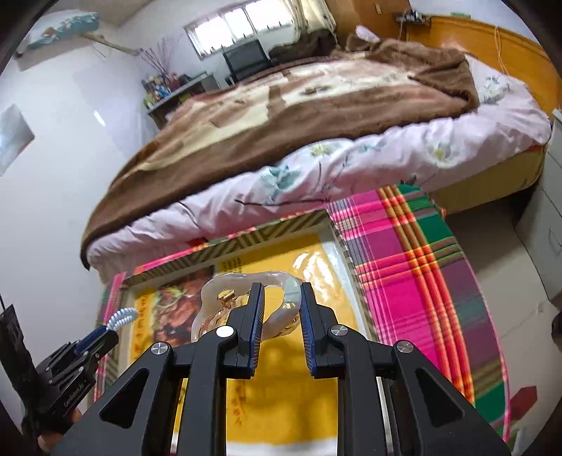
Query: Pick the nearer of the surface at (x=364, y=313) and the surface at (x=340, y=158).
Result: surface at (x=364, y=313)
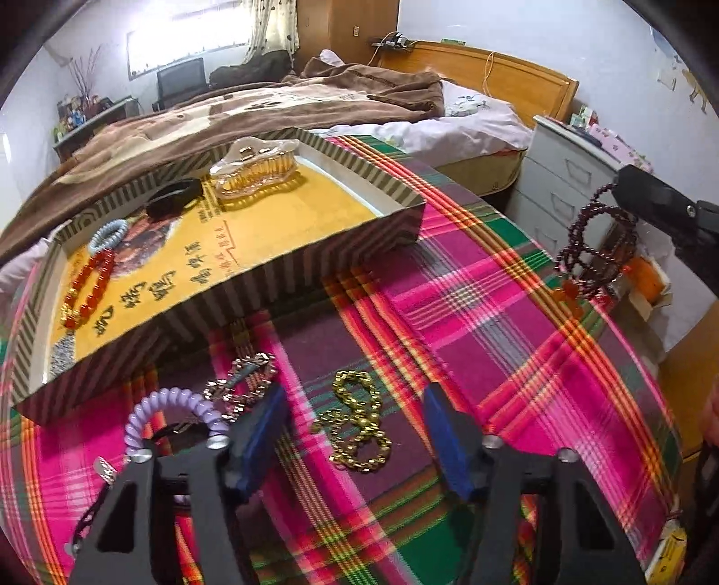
Query: Pick the nearer of the surface at (x=272, y=250) and the surface at (x=175, y=184).
Result: surface at (x=272, y=250)
